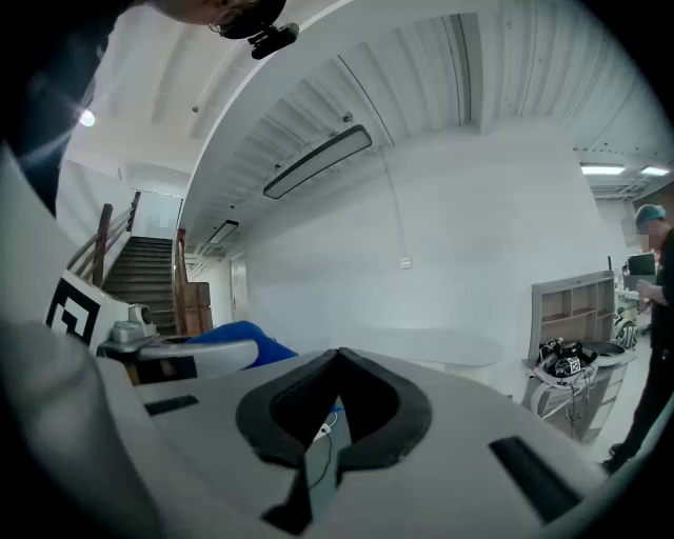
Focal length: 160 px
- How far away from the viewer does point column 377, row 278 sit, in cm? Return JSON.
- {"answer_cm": 144.2}
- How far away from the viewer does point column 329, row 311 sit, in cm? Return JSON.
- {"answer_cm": 173.8}
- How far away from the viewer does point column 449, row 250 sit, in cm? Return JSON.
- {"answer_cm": 111.2}
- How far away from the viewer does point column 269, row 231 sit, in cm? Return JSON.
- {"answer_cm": 244.5}
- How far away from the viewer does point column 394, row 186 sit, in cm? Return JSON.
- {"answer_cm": 135.3}
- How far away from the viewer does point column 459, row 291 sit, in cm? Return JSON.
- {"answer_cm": 106.1}
